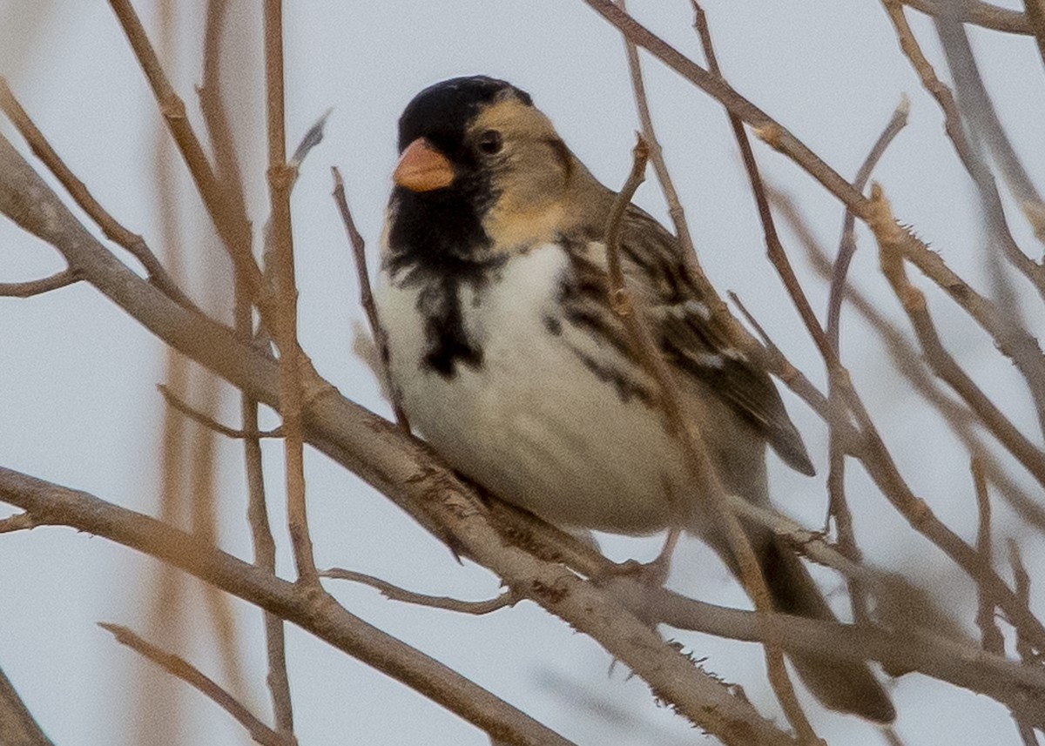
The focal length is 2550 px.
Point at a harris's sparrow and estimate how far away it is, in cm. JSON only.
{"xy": [564, 348], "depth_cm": 56.0}
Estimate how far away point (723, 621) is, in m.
0.44
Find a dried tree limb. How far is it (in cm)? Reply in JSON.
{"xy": [367, 298], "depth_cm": 51.6}
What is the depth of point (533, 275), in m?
0.57
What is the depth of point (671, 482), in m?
0.58
